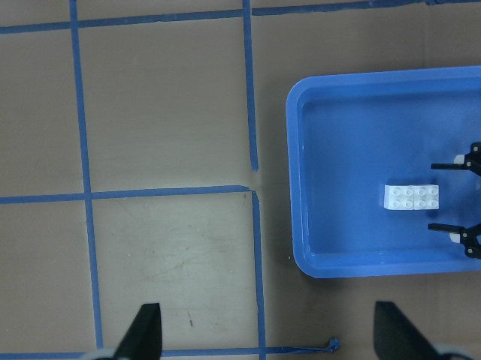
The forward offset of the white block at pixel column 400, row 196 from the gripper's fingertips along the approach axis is 31.1 centimetres.
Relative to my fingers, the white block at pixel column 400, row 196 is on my right.
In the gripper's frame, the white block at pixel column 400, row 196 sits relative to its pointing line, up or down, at 0.2 centimetres up.
